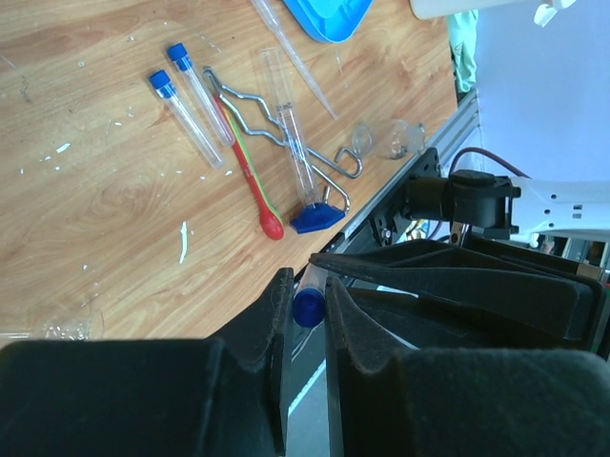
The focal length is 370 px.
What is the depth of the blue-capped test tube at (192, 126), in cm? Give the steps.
Actual size: about 8.5 cm
Endpoints: (155, 74), (221, 166)
Size in pixels = sqrt((221 - 155)^2 + (166 - 74)^2) = 113 px
Depth = focal length * actual size / size in pixels = 370 * 8.5 / 113 = 27.8 cm
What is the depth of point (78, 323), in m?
0.250
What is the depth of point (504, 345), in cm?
16.9
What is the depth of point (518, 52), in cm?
63.4
